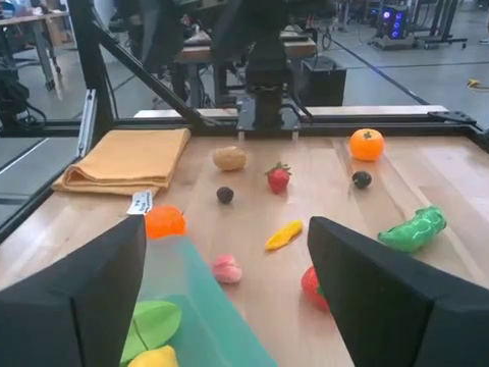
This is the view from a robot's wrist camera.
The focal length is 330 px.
Would pulling the strawberry at (277, 174) toward the green pepper at (411, 234) mean dragging it to the right in the image?
Answer: yes
Is 'go right' good advice for getting the gripper to the strawberry at (277, 174), judging by the camera view?
Answer: yes
If the green pepper at (411, 234) were slid straight up to the top edge of the photo, would it still be in the right half?
Answer: yes
